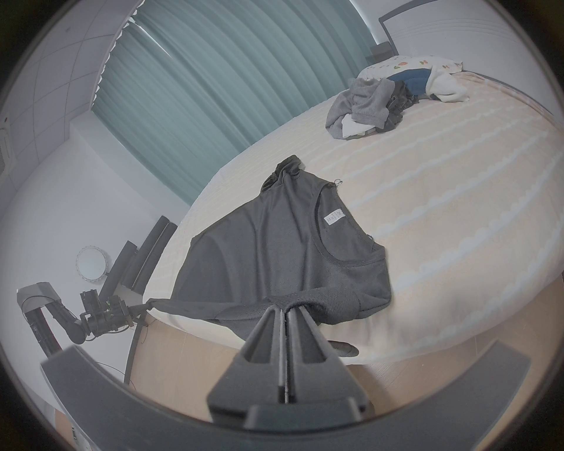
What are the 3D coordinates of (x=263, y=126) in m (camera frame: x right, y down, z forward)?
(-0.188, -1.066, 1.450)

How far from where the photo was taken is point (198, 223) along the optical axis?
73.0 cm

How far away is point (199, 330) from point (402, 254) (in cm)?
42.9

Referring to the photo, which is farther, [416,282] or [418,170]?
[418,170]

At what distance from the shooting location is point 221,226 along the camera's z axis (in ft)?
1.644

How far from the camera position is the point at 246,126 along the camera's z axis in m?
1.468

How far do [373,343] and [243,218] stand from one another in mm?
407

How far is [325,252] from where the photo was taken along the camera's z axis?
0.710ft

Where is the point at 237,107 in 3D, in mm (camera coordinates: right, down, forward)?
(-454, -1228, 1303)

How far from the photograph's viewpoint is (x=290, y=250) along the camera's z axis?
261 mm

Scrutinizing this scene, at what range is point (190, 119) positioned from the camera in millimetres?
1393

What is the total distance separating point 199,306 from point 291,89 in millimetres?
1730

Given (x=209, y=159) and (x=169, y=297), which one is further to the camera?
(x=209, y=159)

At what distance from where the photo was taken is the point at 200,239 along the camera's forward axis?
0.551 meters

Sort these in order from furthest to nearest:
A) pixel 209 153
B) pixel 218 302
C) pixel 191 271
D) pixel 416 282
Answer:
pixel 209 153 → pixel 191 271 → pixel 218 302 → pixel 416 282

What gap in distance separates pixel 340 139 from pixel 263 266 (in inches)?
16.96

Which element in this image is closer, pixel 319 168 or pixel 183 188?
pixel 319 168

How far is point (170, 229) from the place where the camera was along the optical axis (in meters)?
2.077

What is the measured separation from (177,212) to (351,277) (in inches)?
109.55

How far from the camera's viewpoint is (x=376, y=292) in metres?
0.141

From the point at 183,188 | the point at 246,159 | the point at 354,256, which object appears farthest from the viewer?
the point at 183,188

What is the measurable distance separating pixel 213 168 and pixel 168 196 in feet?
3.329

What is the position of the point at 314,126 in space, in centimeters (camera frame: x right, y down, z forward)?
(15.8, -46.8, 63.6)
